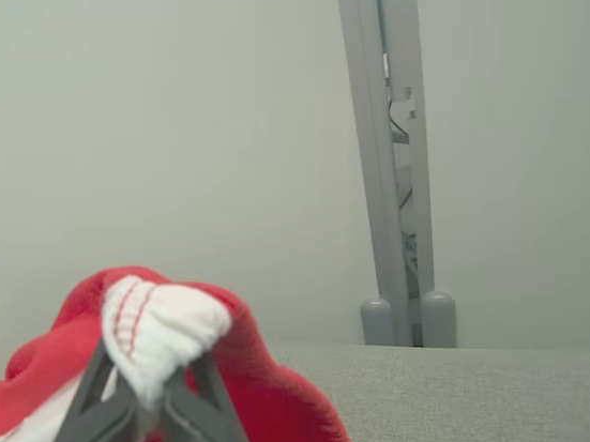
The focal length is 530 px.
which one is more distant the surface at (164,254) or the surface at (222,28)

the surface at (164,254)

How much larger is the depth of the surface at (91,223) than that of the surface at (3,13)? No need to be exact.

about 11 centimetres

Estimate depth: the surface at (195,137). No need to be exact.

about 69 centimetres

